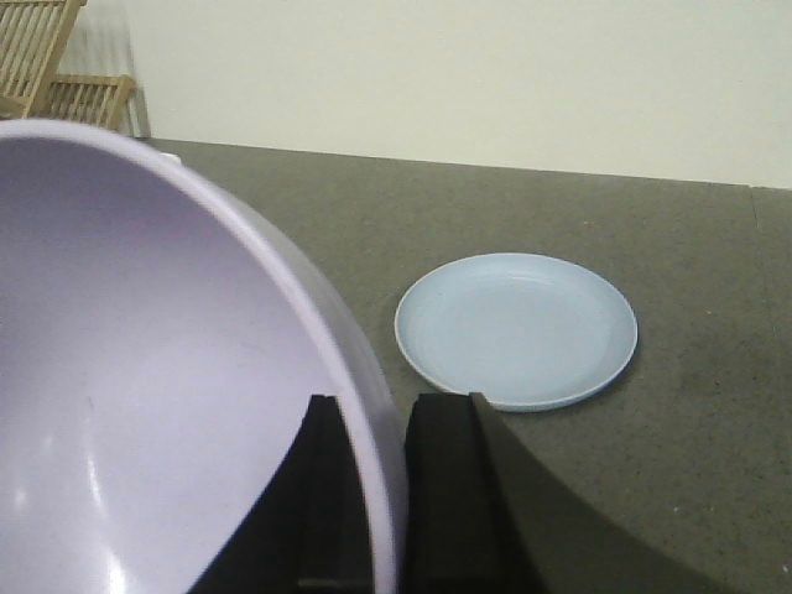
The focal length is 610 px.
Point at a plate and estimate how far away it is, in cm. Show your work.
Pixel: (529, 331)
Opposite edges: (395, 332), (636, 332)
Apparent span = 636 − 395 = 241 px
True span ≈ 21.8 cm
Depth = focal length × true span ÷ apparent span = 610 × 21.8 ÷ 241 = 55.2 cm
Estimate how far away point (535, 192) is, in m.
0.847
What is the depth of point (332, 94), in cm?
97.8
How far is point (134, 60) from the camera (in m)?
1.088
